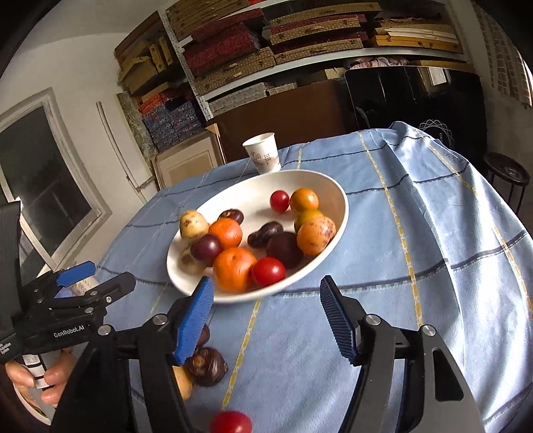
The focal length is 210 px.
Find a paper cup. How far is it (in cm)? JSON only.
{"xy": [263, 157], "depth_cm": 42.4}
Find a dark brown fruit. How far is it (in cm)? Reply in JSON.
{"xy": [208, 366], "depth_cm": 14.2}
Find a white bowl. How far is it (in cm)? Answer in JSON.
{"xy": [343, 207], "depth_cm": 22.5}
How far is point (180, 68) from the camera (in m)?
1.136
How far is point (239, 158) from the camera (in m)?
1.303
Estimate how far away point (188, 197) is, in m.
0.532
